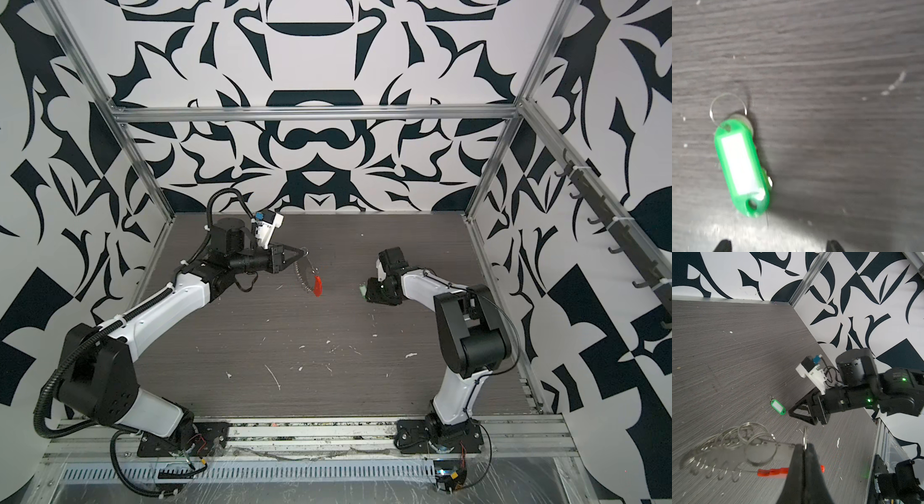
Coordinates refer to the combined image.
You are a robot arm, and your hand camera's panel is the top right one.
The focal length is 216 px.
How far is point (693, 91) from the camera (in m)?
0.118
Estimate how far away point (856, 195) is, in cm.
10.0
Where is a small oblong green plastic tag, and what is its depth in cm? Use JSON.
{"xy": [740, 165], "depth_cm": 11.1}
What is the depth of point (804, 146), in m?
0.104
